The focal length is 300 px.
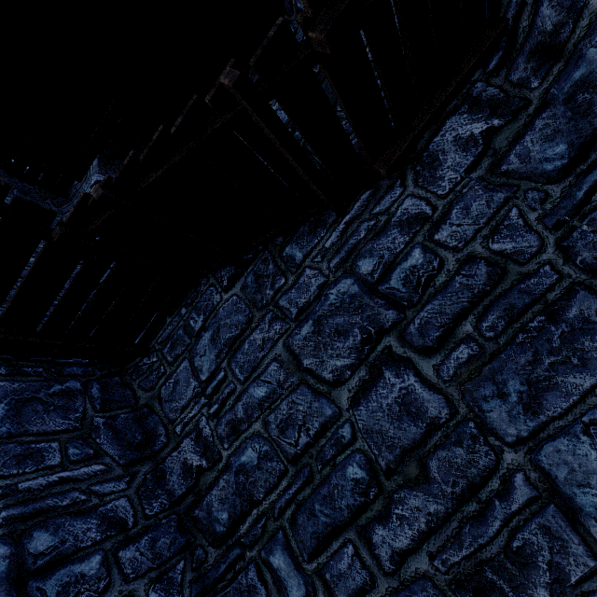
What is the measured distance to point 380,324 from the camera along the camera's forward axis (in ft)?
9.32

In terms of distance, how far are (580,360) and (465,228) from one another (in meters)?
1.30

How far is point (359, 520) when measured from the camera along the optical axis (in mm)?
2533

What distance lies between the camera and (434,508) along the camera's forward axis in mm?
2291

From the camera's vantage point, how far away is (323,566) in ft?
8.50

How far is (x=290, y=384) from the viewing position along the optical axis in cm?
317

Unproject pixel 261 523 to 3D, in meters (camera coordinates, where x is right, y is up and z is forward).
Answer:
(-0.37, -2.24, 2.97)

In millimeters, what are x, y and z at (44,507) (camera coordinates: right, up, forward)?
(-2350, -1936, 2760)

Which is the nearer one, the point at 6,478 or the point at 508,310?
the point at 508,310

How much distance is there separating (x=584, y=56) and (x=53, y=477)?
6051 mm

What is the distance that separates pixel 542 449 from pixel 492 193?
2032 mm

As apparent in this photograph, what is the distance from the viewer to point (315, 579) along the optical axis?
8.52ft

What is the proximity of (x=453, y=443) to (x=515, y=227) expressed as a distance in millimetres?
1818

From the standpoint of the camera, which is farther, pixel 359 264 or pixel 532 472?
pixel 359 264

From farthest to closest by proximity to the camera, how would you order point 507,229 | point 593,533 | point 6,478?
point 6,478, point 507,229, point 593,533

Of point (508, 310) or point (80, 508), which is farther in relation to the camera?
point (80, 508)

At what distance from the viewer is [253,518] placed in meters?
3.03

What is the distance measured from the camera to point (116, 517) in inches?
121

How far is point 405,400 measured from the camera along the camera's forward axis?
2.57m

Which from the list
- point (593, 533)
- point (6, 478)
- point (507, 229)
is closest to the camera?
point (593, 533)

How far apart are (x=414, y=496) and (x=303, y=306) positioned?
1.96m

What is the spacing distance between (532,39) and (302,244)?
8.84 feet

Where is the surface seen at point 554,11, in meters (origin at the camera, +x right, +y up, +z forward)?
(2.01, 2.26, 2.35)
